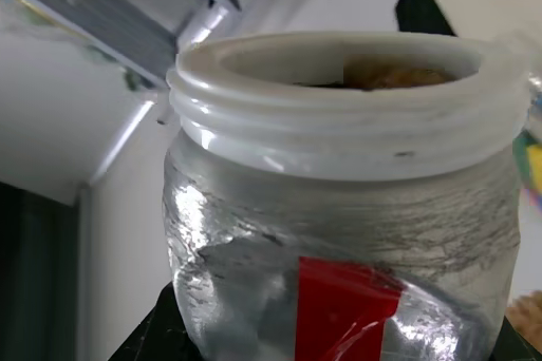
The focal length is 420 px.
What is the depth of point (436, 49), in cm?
6.1
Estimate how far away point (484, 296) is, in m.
0.057
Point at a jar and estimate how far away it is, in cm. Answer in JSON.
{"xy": [342, 221], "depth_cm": 5.3}
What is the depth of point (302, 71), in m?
0.067
